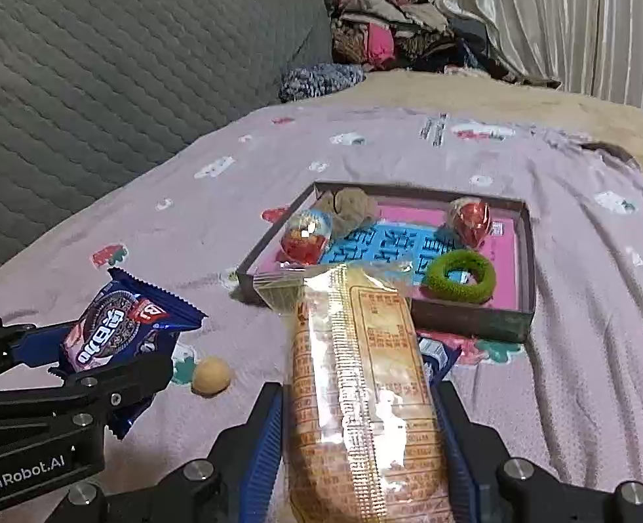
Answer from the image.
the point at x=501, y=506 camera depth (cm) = 6
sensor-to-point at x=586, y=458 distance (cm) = 21
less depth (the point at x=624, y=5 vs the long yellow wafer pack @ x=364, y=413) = long yellow wafer pack @ x=364, y=413
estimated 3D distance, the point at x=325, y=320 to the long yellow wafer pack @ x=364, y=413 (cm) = 3
